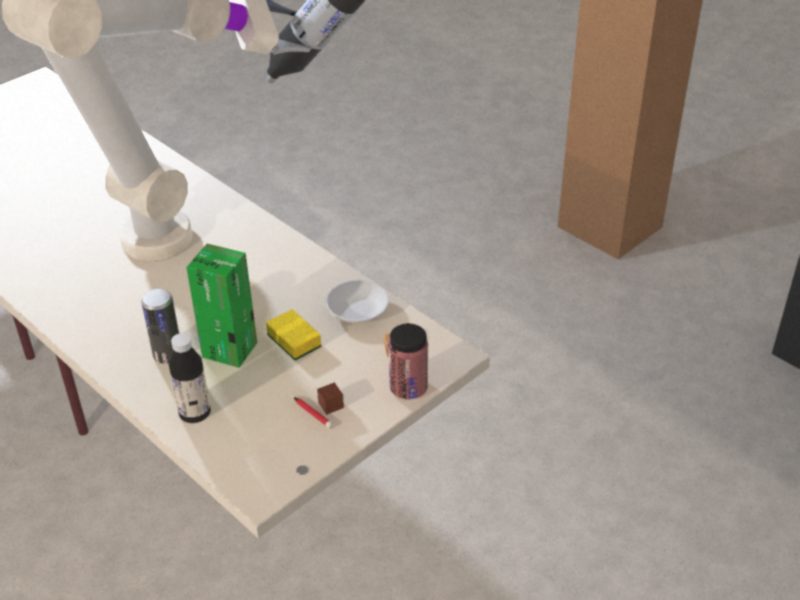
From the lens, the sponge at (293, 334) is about 1.96 m away.
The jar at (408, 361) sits 1.81 m from the camera.
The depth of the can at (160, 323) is 1.88 m.
